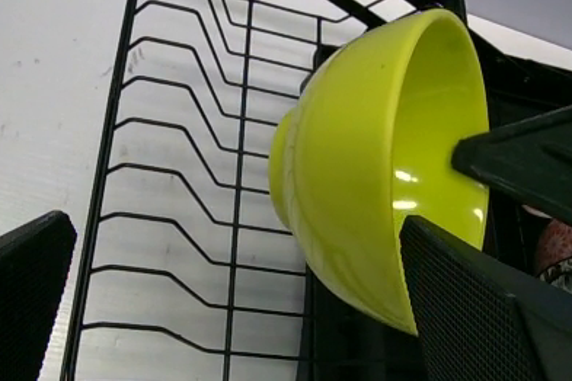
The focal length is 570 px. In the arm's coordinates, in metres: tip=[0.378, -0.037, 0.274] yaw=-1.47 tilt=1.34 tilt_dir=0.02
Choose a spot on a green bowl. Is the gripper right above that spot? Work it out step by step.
Green bowl: pixel (376, 169)
Where the gripper would land: (119, 348)
Offset right in the picture: about 0.039 m
Offset up in the picture: about 0.018 m
Picture right, in the arm's axes = (cos(yaw), sin(yaw)) = (cos(-1.47), sin(-1.47)) = (0.101, -0.995)
Picture up, in the arm's axes = (-sin(yaw), cos(yaw)) = (0.995, 0.101)
Move = offset right * picture right + offset up * picture up = 0.039 * (0.101, -0.995) + 0.018 * (0.995, 0.101) = (0.022, -0.037) m
Target = tip + move = (0.378, -0.037) + (0.022, -0.037) = (0.400, -0.074) m
Distance to move = sqrt(0.022^2 + (-0.037)^2) = 0.043 m
Lined up (within 0.02 m)? 0.043 >= 0.02, so no
